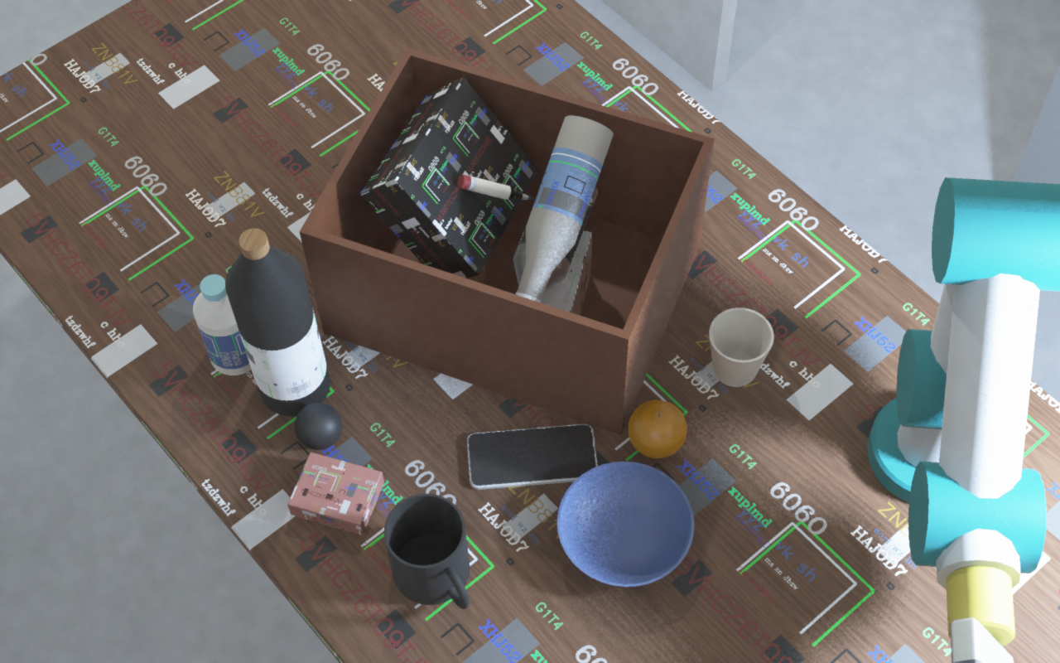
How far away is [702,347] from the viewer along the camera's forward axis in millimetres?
1939

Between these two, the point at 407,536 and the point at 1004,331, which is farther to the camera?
the point at 407,536

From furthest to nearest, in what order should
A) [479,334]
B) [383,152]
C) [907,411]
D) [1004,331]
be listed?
[383,152] > [479,334] > [907,411] > [1004,331]

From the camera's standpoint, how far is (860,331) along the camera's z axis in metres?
1.949

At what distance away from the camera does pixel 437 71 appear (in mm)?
1917

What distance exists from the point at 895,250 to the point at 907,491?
1326 millimetres

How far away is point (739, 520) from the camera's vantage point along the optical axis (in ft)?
5.951

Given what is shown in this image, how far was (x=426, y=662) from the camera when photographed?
172.7cm

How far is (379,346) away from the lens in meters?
1.928

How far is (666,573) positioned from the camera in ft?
5.700

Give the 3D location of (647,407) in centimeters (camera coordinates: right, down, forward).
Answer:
(13.8, 8.9, 182.7)

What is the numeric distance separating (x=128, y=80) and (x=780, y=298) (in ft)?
3.156

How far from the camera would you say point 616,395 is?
1.801 metres

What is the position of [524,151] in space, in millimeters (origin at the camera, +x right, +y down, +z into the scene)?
(-7, -231, 1983)

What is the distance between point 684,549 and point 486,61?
0.802 metres

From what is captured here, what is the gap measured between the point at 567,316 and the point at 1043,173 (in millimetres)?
1522
